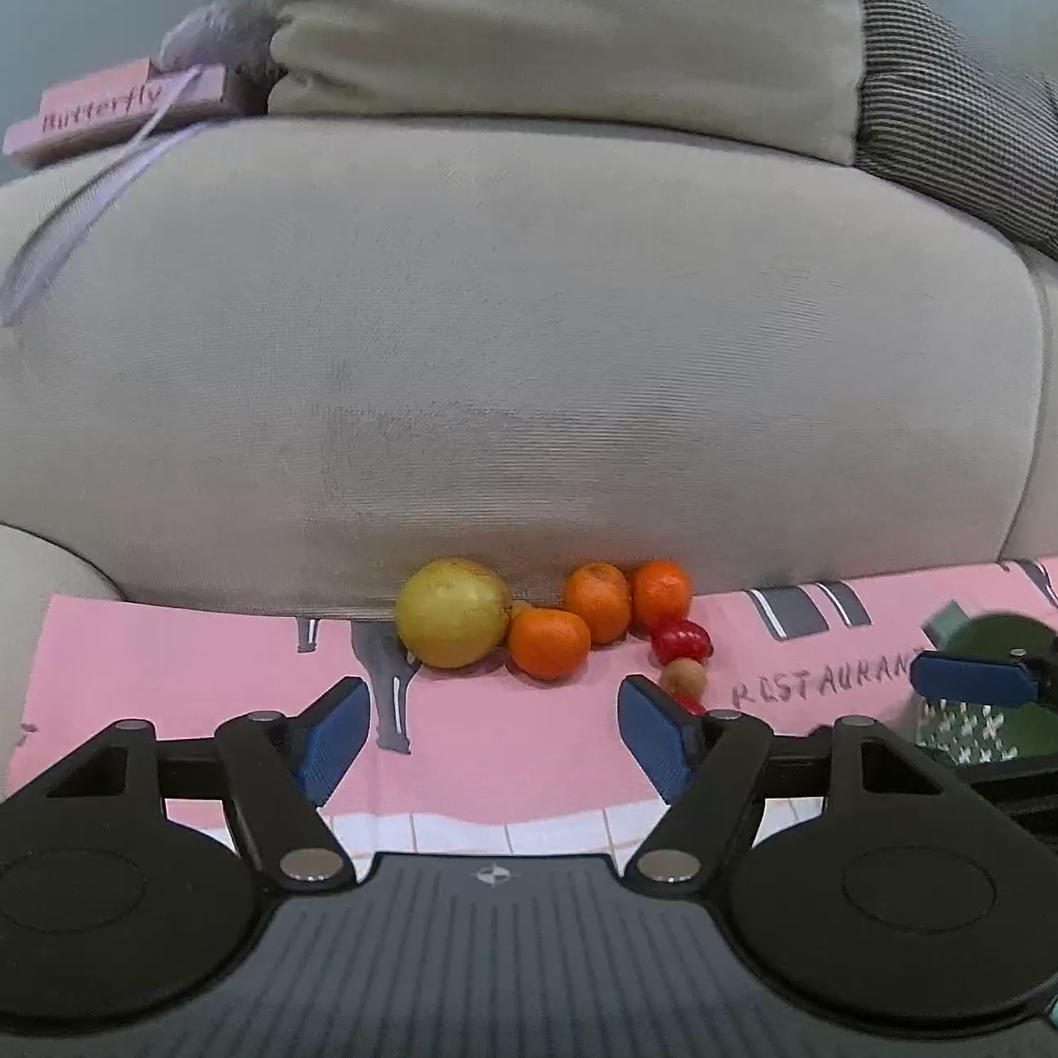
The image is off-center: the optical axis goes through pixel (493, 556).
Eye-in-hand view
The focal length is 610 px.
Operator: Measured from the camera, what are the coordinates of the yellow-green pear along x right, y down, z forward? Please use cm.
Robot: -2.1, 4.3, 32.0
